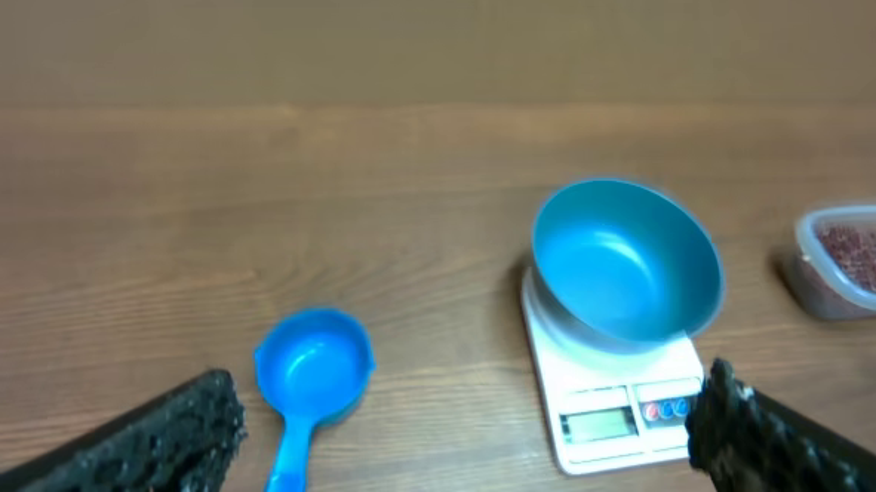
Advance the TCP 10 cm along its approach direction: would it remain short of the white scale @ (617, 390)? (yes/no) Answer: Yes.
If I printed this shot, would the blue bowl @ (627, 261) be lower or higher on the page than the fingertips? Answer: Higher.
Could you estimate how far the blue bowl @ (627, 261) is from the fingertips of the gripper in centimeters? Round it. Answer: 42 cm.
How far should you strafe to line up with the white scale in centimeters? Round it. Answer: Right: 12 cm.
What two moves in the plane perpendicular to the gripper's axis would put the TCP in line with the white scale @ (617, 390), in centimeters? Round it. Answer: Right: 12 cm, then down: 24 cm.
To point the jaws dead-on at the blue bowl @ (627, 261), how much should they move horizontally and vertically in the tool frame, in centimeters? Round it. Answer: Right: 15 cm, then down: 17 cm.
